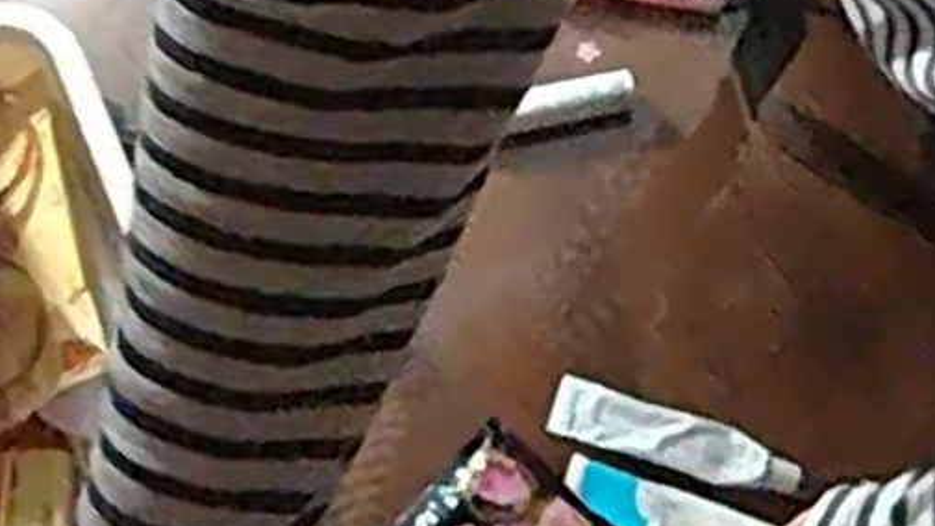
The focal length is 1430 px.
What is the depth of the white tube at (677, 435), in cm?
59.0
